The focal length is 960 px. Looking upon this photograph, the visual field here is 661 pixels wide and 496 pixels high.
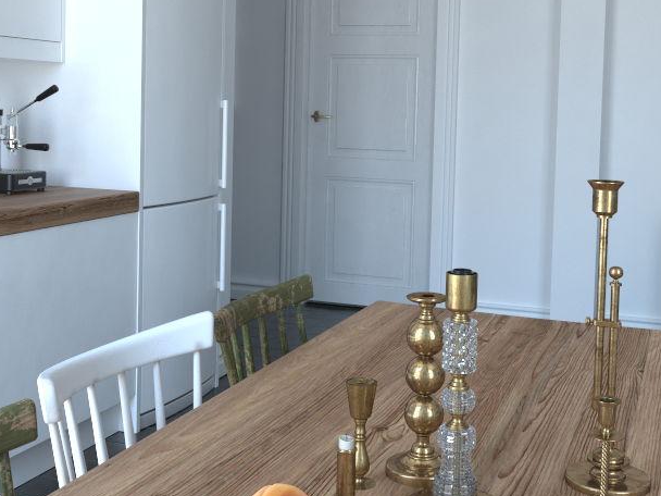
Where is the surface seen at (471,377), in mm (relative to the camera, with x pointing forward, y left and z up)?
(1795, -262, -239)

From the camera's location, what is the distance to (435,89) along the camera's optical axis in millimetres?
5262

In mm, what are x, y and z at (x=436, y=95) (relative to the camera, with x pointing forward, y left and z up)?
(5266, -591, 850)

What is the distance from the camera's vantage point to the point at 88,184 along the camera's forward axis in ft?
11.5

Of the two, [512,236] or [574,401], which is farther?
[512,236]

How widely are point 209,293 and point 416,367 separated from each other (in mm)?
2741

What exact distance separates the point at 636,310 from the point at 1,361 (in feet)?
11.1

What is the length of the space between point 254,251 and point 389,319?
143 inches

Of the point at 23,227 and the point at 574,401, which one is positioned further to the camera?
the point at 23,227

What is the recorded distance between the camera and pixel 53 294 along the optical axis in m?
3.05

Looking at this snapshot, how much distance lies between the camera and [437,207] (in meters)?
5.35

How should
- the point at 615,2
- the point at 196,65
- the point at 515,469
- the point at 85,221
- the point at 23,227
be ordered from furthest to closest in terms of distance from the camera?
the point at 615,2 > the point at 196,65 > the point at 85,221 > the point at 23,227 > the point at 515,469

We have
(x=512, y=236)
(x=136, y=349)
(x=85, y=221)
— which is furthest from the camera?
(x=512, y=236)

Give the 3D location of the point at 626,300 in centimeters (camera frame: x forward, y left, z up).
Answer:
(507, -158, -28)

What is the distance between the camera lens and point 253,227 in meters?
5.82

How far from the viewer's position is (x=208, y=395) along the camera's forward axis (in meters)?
4.03

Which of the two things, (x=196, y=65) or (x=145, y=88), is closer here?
(x=145, y=88)

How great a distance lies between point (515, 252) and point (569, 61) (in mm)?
1098

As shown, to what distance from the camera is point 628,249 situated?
16.5 feet

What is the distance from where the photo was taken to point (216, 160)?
156 inches

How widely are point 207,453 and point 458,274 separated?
0.49 meters

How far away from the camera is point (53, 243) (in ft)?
9.93

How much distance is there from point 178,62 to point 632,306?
282 centimetres
